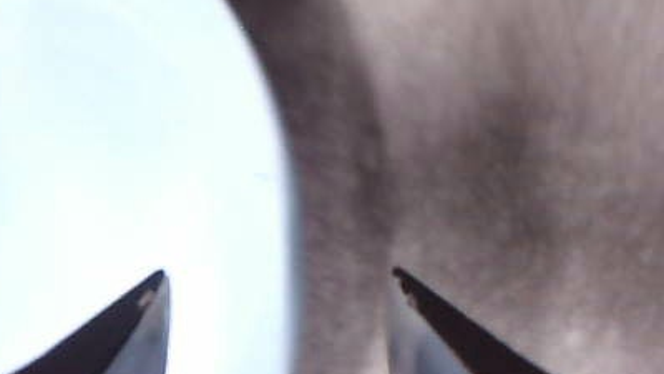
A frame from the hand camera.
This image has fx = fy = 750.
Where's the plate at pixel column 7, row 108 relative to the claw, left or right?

For alignment with the plate at pixel column 7, row 108, the direction of travel is left.

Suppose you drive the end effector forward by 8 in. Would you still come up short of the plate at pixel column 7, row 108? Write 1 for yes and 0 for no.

0

